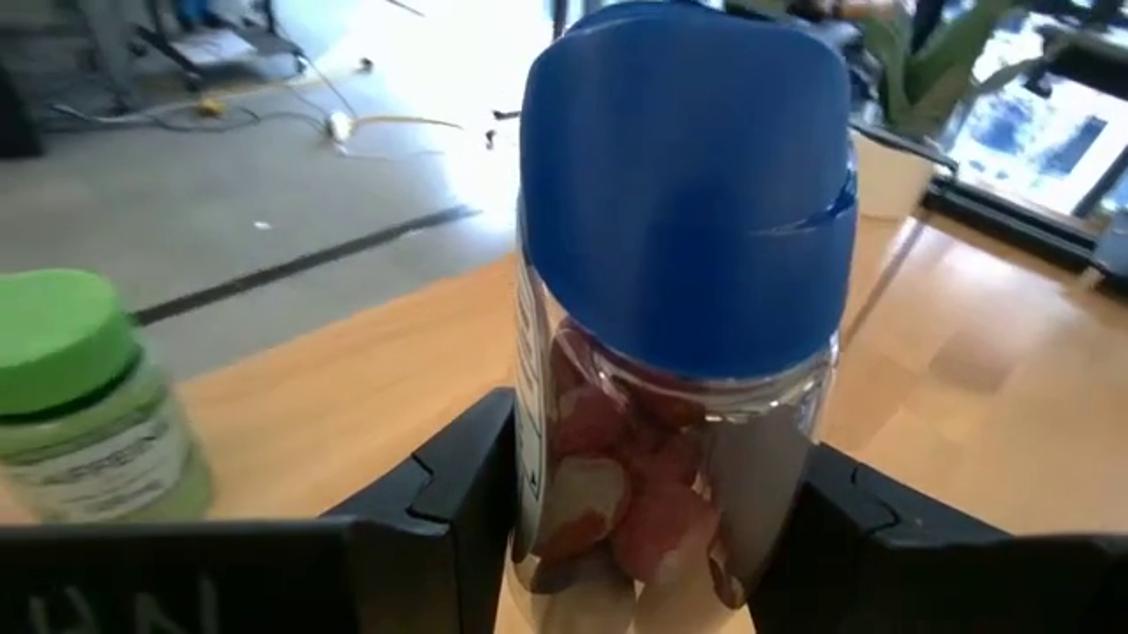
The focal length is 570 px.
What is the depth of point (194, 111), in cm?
247.6
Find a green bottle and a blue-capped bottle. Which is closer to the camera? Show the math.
Green bottle: at (80, 405), depth: about 16.6 cm
Blue-capped bottle: at (677, 302), depth: about 6.6 cm
Compare the depths: 6.6 < 16.6
Closer to the camera: blue-capped bottle
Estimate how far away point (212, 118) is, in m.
2.458
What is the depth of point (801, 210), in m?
0.064
